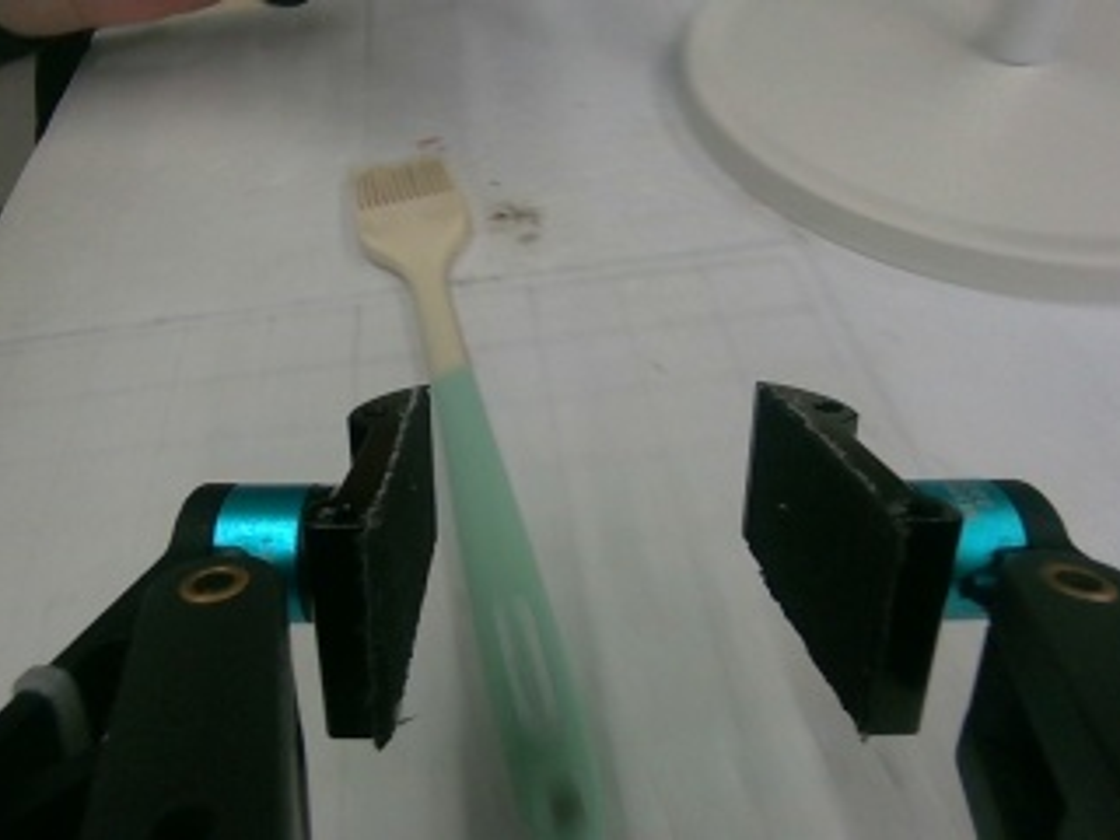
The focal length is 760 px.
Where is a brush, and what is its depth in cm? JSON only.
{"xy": [414, 222], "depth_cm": 22.9}
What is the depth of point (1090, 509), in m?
0.156
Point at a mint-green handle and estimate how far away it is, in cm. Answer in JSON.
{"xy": [523, 652], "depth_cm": 14.5}
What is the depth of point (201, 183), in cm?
25.5
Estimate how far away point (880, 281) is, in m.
0.203
